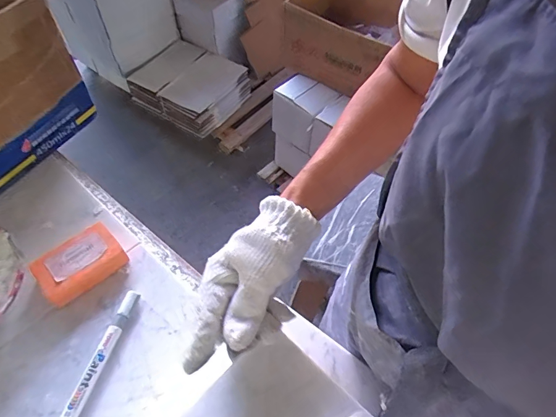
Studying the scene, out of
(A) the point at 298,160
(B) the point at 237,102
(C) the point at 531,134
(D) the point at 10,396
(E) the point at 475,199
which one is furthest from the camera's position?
(B) the point at 237,102

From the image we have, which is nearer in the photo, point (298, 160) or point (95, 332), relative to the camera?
point (95, 332)

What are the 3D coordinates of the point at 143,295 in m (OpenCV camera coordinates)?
(-0.163, 0.106, 0.487)

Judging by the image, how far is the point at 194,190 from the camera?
1640mm

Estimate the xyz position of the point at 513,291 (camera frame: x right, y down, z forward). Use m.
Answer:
(0.104, 0.037, 0.168)

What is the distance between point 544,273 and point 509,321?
32mm

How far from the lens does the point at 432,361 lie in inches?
11.46

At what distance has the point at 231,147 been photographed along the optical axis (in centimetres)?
168.1

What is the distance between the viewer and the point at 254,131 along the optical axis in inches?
66.08

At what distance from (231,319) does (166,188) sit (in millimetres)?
1414

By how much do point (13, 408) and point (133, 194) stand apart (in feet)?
4.113

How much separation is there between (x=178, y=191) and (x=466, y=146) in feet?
5.110

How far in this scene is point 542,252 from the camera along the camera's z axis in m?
0.153

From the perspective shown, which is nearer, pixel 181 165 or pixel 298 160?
pixel 298 160

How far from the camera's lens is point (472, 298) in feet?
0.614

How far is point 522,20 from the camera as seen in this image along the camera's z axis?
0.152 metres

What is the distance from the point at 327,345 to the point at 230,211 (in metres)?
1.140

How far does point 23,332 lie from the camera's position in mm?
466

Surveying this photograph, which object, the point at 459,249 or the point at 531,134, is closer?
the point at 531,134

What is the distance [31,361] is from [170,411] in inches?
6.56

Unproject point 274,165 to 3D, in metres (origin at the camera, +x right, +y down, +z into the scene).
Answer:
(-0.011, -0.161, 1.484)

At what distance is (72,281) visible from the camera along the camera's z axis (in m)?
0.471

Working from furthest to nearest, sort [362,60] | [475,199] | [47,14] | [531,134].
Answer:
[362,60]
[47,14]
[475,199]
[531,134]
